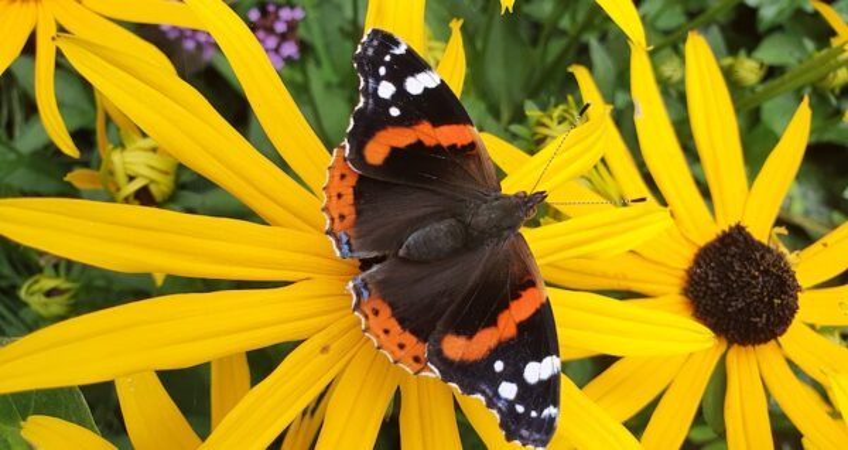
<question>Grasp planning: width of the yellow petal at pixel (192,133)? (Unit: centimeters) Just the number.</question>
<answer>0.8</answer>
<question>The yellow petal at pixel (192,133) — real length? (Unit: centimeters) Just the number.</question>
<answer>4.1</answer>
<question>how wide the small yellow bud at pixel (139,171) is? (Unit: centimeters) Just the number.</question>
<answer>1.1</answer>
